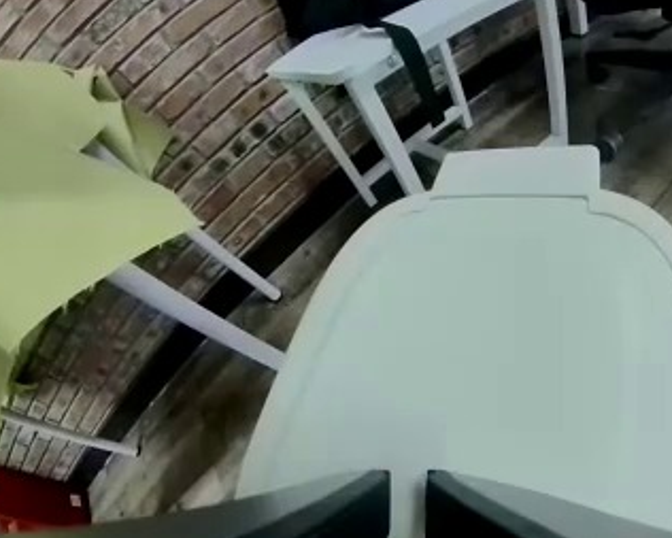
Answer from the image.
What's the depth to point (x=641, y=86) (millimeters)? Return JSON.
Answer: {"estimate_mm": 609}
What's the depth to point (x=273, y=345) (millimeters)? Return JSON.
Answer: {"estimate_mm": 811}
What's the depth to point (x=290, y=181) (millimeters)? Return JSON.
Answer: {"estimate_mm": 888}
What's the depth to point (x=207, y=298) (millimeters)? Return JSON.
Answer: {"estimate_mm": 944}
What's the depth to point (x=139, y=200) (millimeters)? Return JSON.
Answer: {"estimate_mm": 218}
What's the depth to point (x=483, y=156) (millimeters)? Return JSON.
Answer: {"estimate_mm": 191}
